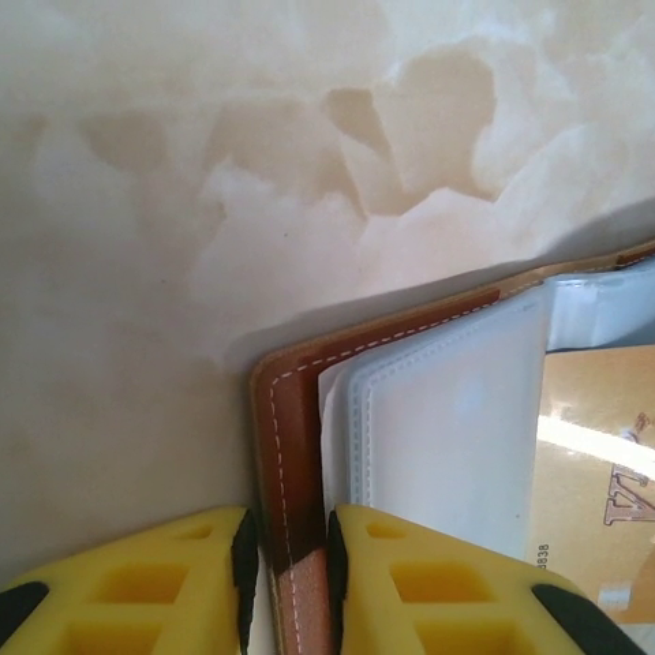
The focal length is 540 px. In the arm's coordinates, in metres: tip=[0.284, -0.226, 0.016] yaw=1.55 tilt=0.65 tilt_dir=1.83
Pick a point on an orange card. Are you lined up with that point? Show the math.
Orange card: pixel (621, 478)
Going straight down, the gripper lands at: (290, 528)
Offset right in the picture ≈ 0.087 m
Offset up in the picture ≈ -0.013 m, after correcting for the viewing angle (in raw pixels, the point is above the landing spot)
Picture right, in the arm's axes = (cos(yaw), sin(yaw)) = (cos(1.55), sin(1.55)) = (0.021, 1.000)
Picture up, in the arm's axes = (-sin(yaw), cos(yaw)) = (-1.000, 0.021)
Move = offset right * picture right + offset up * picture up = 0.087 * (0.021, 1.000) + (-0.013) * (-1.000, 0.021) = (0.015, 0.087) m
Target = tip + move = (0.284, -0.226) + (0.015, 0.087) = (0.299, -0.139) m
Distance to move = sqrt(0.015^2 + 0.087^2) = 0.088 m
Lined up (within 0.02 m)? 0.088 >= 0.02, so no
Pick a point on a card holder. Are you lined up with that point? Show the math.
Card holder: pixel (280, 410)
Going straight down, the gripper lands at: (290, 528)
Offset right in the picture ≈ -0.004 m
Offset up in the picture ≈ 0.024 m
Picture right, in the arm's axes = (cos(yaw), sin(yaw)) = (cos(1.55), sin(1.55)) = (0.021, 1.000)
Picture up, in the arm's axes = (-sin(yaw), cos(yaw)) = (-1.000, 0.021)
Move = offset right * picture right + offset up * picture up = -0.004 * (0.021, 1.000) + 0.024 * (-1.000, 0.021) = (-0.024, -0.003) m
Target = tip + move = (0.284, -0.226) + (-0.024, -0.003) = (0.260, -0.229) m
Distance to move = sqrt((-0.024)^2 + (-0.003)^2) = 0.024 m
Lined up (within 0.02 m)? 0.024 >= 0.02, so no
